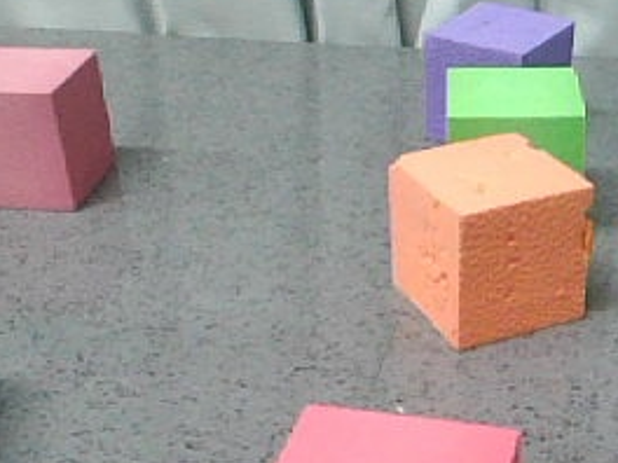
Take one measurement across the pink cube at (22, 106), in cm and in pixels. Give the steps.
Real size ≈ 8.0 cm
Edges: (22, 47), (22, 206)
Apparent size = 206 - 47 = 159 px
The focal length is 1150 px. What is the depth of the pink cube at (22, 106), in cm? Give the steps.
Distance from the camera = focal length * real size / apparent size = 1150 * 8.0 / 159 = 57.9 cm
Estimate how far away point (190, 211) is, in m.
0.568
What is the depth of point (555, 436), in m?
0.414
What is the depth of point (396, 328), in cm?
47.5
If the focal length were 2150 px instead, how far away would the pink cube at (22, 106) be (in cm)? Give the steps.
Distance from the camera = focal length * real size / apparent size = 2150 * 8.0 / 159 = 108.2 cm
